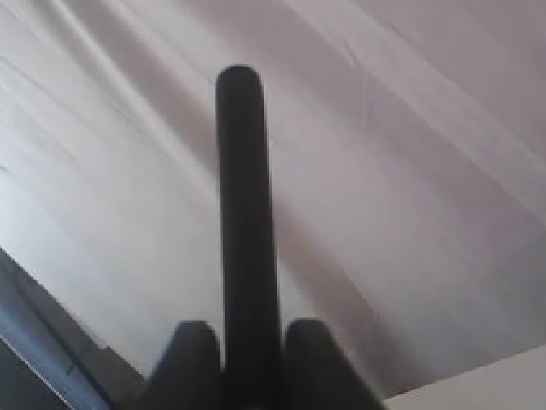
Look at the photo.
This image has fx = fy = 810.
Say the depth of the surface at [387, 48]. Close to 0.714 metres.
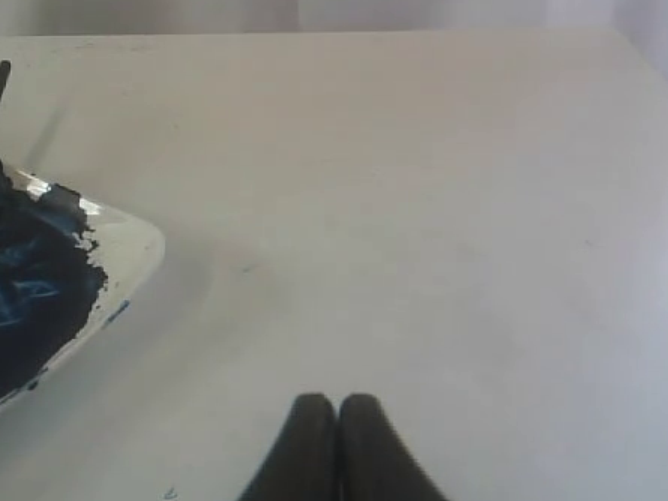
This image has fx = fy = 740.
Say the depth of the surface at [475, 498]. Close to 0.290 metres.
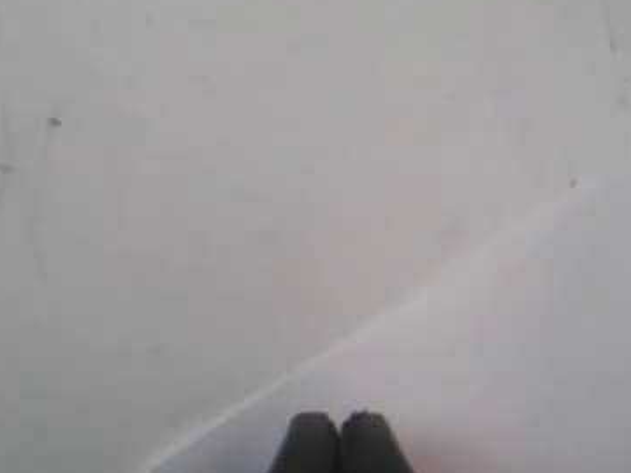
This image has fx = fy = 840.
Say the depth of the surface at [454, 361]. Close to 0.137 metres.
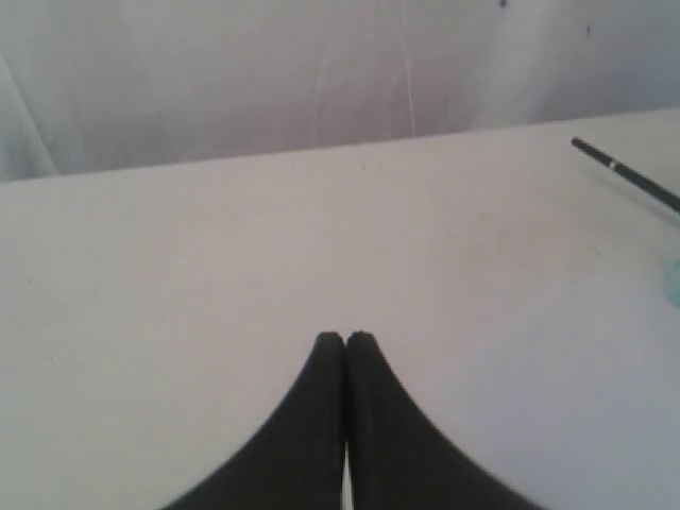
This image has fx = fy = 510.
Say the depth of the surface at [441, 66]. Close to 0.726 metres.
